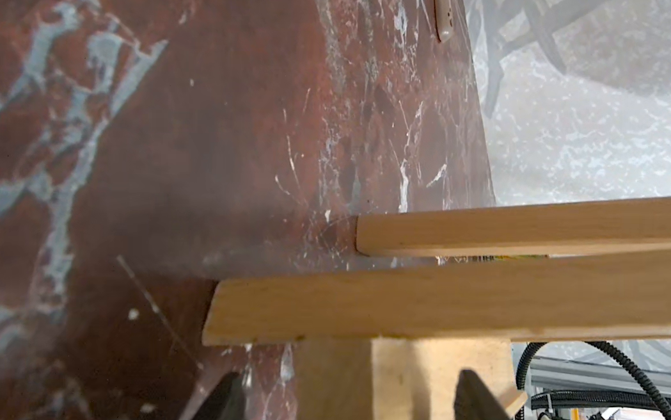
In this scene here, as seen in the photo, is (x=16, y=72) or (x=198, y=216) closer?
(x=16, y=72)

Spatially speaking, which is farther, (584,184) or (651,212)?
(584,184)

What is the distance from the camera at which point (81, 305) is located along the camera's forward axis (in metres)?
0.083

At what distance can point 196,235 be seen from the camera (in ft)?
0.350

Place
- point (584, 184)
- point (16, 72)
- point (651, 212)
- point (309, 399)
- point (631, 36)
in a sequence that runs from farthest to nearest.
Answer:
point (584, 184) > point (631, 36) > point (651, 212) > point (309, 399) > point (16, 72)

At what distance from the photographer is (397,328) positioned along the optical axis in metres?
0.093

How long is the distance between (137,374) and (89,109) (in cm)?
5.1

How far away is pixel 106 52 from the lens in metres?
0.084

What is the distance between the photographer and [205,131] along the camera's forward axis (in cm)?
10.8

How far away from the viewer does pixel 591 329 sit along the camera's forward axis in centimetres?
8.3

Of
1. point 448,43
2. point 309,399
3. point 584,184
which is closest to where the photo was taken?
point 309,399

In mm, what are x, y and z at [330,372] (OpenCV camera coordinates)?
(-1, 30, 91)

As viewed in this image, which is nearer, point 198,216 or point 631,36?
point 198,216

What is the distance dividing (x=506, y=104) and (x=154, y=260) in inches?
21.14

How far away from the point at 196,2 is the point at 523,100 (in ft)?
1.693

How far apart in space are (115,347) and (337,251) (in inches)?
3.63

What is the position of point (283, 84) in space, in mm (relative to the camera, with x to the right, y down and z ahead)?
(-17, -39, 138)

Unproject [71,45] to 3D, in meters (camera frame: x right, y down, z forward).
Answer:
(-0.049, -0.029, 0.079)

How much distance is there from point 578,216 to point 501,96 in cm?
44.7

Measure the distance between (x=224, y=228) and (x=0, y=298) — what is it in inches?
1.97

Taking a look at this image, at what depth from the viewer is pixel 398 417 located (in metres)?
0.091

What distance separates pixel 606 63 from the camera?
47.0cm

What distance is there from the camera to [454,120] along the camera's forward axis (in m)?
0.362
